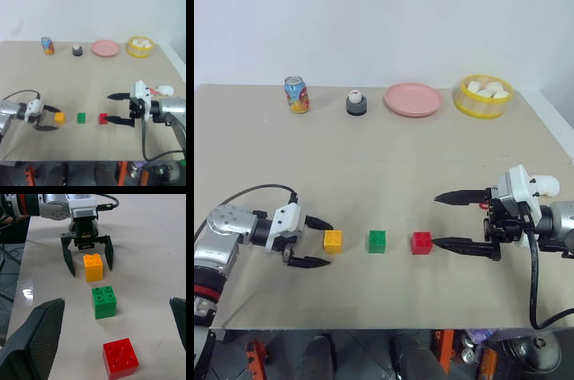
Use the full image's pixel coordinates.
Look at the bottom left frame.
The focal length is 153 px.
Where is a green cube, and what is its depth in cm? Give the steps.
Position in the image: (103, 302)
Edge pixels: (102, 287), (107, 317)
Apparent span = sqrt((107 - 102)^2 + (317 - 287)^2) = 30 px
Actual span ≈ 4.5 cm
Depth = focal length * actual span / apparent span = 153 * 4.5 / 30 = 22.9 cm
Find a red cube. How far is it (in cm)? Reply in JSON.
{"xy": [119, 358], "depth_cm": 16.0}
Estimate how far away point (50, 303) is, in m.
0.09
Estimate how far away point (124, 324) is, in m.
0.23
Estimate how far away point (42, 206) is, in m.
0.29
